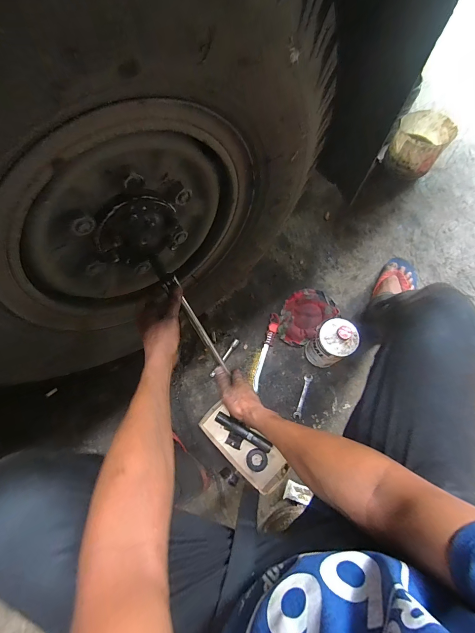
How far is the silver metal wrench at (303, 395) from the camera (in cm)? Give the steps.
Edge pixels: (309, 375), (295, 420)
Physical span parallel to the image plane ~ 12.9 cm
Apparent span = sqrt((309 - 295)**2 + (420 - 375)**2) = 47 px
Focal length ~ 290 px
Depth = focal length * physical span / apparent span = 290 * 12.9 / 47 = 79.6 cm
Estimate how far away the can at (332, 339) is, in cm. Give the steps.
Edge pixels: (305, 357), (357, 328)
Physical span parallel to the image plane ~ 14.6 cm
Apparent span = sqrt((357 - 305)**2 + (357 - 328)**2) = 60 px
Depth = focal length * physical span / apparent span = 290 * 14.6 / 60 = 70.6 cm
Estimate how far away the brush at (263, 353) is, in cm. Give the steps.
Edge pixels: (276, 314), (252, 388)
Physical span parallel to the image plane ~ 21.9 cm
Apparent span = sqrt((276 - 252)**2 + (388 - 314)**2) = 78 px
Depth = focal length * physical span / apparent span = 290 * 21.9 / 78 = 81.4 cm
